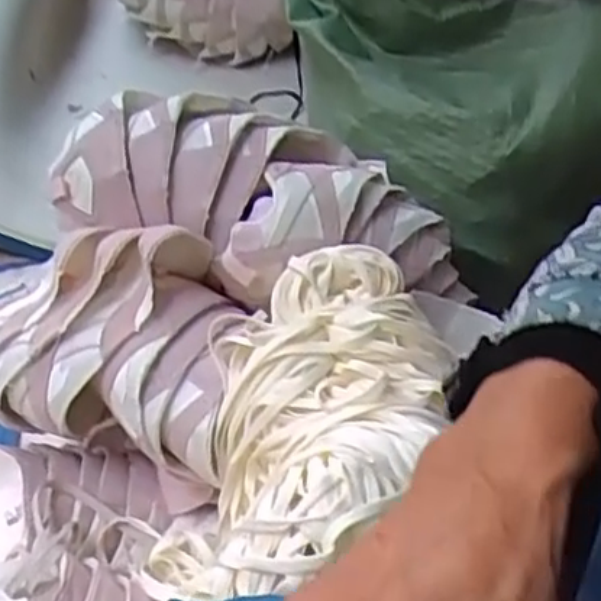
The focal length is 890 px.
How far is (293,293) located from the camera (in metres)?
0.67

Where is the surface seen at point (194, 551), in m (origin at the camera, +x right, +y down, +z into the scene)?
(-0.083, 0.196, 0.691)

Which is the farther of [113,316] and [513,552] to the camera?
[113,316]

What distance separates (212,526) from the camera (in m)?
0.71

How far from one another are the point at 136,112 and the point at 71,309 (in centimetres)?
19.8

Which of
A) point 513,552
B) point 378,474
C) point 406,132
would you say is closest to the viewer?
point 513,552

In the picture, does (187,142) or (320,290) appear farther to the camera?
(187,142)

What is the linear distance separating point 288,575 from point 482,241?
0.53 meters

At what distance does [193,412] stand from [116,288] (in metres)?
0.13

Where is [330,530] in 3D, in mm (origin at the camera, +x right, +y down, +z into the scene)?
(17, 126, 483)

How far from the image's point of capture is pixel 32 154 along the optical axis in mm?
1521

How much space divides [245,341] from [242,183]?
0.486 feet

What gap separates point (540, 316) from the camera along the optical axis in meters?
0.31

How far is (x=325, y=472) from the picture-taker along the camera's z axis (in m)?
0.51

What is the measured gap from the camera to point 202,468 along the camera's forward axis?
2.203ft

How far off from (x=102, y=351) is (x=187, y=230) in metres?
0.12

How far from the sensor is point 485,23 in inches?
38.03

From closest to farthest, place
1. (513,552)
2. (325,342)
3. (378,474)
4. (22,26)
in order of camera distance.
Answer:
(513,552), (378,474), (325,342), (22,26)

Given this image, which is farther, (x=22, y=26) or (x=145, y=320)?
(x=22, y=26)

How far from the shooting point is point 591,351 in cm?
31.1

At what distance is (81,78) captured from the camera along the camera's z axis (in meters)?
1.64

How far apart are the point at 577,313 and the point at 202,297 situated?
472mm

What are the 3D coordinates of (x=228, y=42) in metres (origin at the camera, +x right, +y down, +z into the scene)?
(-0.128, -0.456, 1.589)
